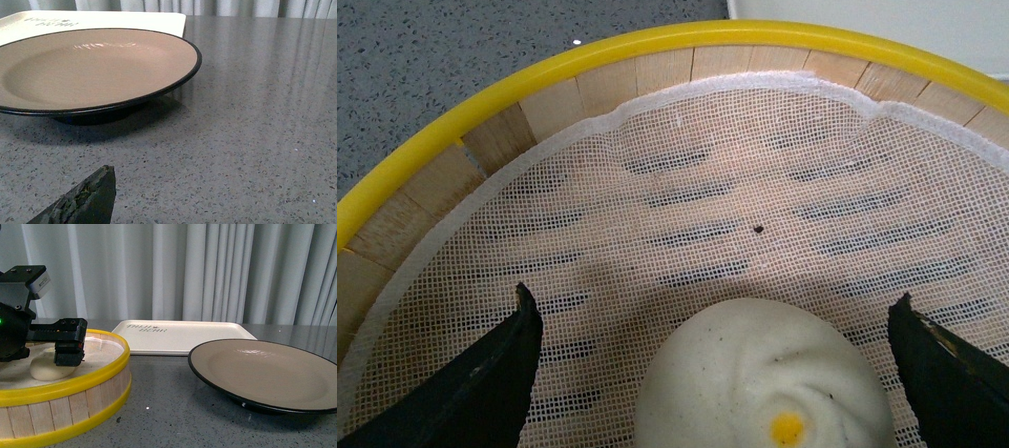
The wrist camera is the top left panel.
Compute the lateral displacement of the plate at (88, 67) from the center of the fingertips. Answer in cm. left by 13.8 cm
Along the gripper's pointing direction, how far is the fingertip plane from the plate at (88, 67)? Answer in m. roughly 0.230 m
